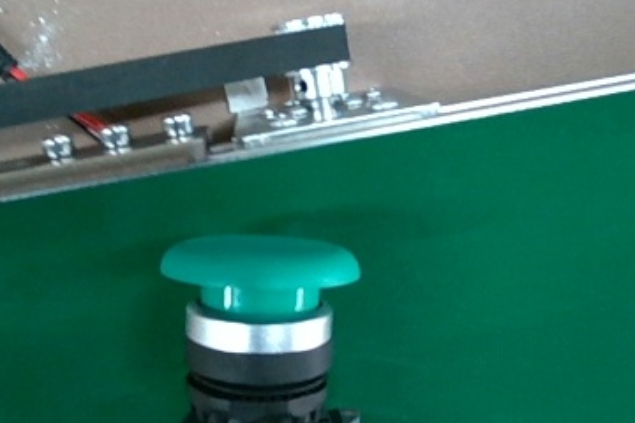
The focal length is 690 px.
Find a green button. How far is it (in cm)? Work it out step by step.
Position in the image: (253, 277)
Endpoints: (173, 278), (357, 278)
Size in the image = 357 - 173 = 184 px
Physical size ≈ 3.7 cm
Depth = focal length * physical size / size in the image = 690 * 3.7 / 184 = 13.9 cm
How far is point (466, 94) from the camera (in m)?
0.226
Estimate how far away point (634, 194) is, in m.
0.167
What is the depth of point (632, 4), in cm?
22.4
